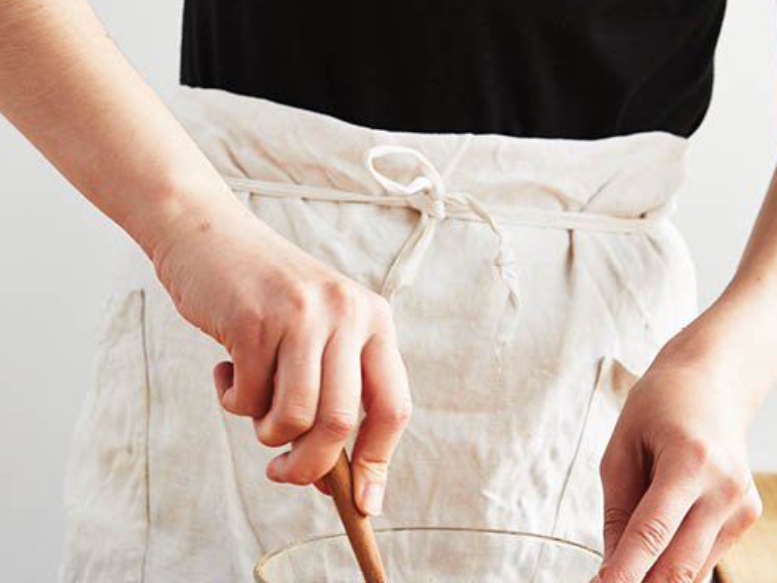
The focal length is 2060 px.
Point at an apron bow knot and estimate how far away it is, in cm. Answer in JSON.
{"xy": [427, 216], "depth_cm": 129.9}
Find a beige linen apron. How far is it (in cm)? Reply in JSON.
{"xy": [472, 342], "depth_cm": 130.4}
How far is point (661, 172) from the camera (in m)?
1.350
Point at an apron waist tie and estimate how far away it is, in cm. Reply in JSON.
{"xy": [442, 208], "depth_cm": 129.6}
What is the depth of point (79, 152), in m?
1.043
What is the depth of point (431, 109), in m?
1.327
